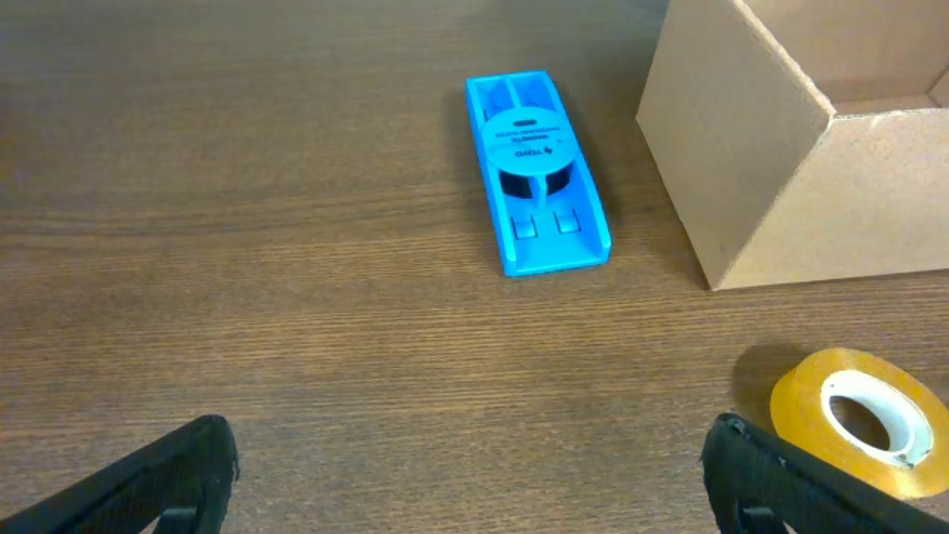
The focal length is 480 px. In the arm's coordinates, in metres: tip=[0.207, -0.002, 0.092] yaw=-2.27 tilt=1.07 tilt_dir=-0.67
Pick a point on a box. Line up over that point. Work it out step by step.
Box: at (792, 117)
Spot straight below the gripper: (483, 517)
Error right in the picture ≈ 0.111 m
Error up in the picture ≈ 0.114 m
Picture right, in the arm's axes = (cos(yaw), sin(yaw)) = (cos(-2.27), sin(-2.27)) = (-0.644, -0.765)
Picture up, in the arm's axes = (-sin(yaw), cos(yaw)) = (0.765, -0.644)
Move = error right × picture right + error up × picture up = 0.111 × (-0.644, -0.765) + 0.114 × (0.765, -0.644) = (0.016, -0.158) m
Goal = tip + move = (0.207, -0.002) + (0.016, -0.158) = (0.223, -0.160) m
Length of the move = √(0.016² + (-0.158)²) = 0.159 m
Already lined up (within 0.02 m)? 0.159 ≥ 0.02, so no
